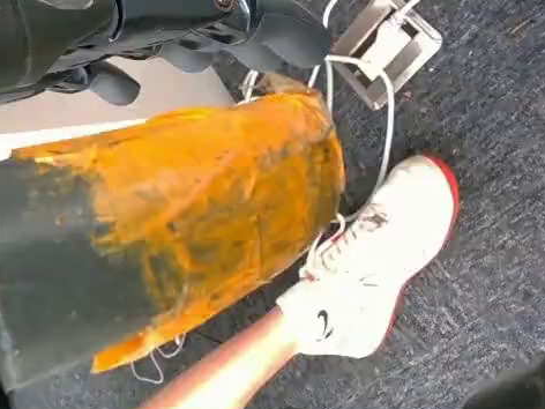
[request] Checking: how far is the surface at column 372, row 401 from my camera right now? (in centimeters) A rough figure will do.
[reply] ~58 cm
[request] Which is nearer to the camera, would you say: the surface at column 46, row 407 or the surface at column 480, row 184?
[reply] the surface at column 480, row 184
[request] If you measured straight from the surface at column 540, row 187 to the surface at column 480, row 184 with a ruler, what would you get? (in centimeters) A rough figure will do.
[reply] ~5 cm
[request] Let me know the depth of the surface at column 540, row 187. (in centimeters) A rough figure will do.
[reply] ~47 cm
